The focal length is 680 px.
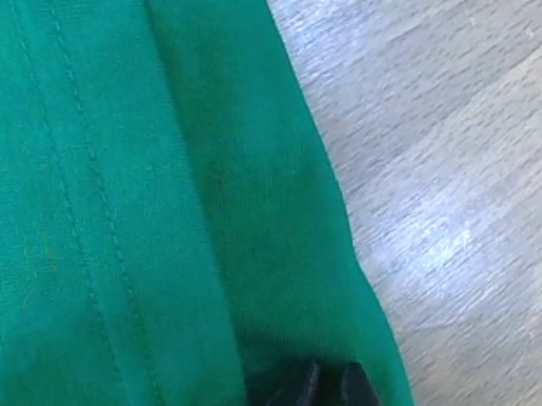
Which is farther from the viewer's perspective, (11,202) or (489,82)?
(489,82)

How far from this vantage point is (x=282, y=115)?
0.463 feet

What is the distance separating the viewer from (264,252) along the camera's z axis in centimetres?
13.9

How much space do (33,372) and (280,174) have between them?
59 millimetres

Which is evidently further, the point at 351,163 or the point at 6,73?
the point at 351,163

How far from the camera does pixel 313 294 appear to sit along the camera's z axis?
142 mm

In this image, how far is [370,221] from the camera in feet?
0.51

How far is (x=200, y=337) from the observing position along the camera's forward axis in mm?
133

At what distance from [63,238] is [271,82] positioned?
50 millimetres

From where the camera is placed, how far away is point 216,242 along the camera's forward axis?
13.6 centimetres

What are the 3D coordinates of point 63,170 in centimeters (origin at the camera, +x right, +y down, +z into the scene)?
(-3.6, -0.5, 12.5)

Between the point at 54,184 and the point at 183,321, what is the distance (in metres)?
0.03

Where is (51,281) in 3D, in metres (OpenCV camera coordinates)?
(-0.038, 0.014, 0.124)

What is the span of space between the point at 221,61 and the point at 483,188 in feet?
0.23

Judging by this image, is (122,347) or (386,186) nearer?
(122,347)

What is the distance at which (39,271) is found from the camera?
0.405 ft

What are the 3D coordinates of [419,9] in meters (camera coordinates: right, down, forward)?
(0.034, -0.044, 0.158)

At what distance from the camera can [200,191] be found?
13.5 cm

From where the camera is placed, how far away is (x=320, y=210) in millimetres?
143

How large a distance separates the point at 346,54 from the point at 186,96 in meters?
0.04

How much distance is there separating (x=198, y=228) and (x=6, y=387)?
4.4 cm
